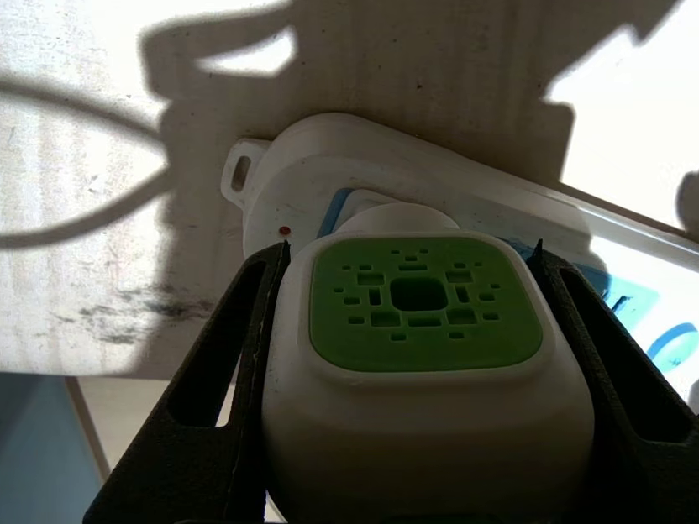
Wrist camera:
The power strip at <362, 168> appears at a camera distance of 5.0 in.
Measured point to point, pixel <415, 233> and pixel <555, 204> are 2.5 in apart.
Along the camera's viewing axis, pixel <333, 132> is 5.3 in out.
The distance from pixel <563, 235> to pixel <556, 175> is 1.4 in.
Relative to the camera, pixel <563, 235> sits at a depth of 5.4 in.
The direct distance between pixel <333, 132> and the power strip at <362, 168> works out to 0.5 in.
